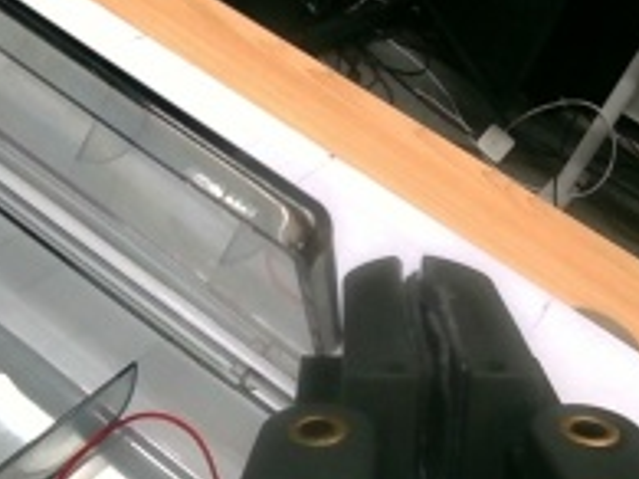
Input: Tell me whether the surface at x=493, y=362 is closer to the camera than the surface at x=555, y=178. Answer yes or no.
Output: yes
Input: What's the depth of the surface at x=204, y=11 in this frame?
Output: 45.7 cm
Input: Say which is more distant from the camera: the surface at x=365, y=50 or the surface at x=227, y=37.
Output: the surface at x=365, y=50
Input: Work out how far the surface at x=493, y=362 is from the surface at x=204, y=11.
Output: 41.7 cm
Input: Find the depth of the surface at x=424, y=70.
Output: 192.1 cm
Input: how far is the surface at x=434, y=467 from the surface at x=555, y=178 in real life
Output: 164.7 cm
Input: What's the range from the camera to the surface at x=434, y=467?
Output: 8.1 cm
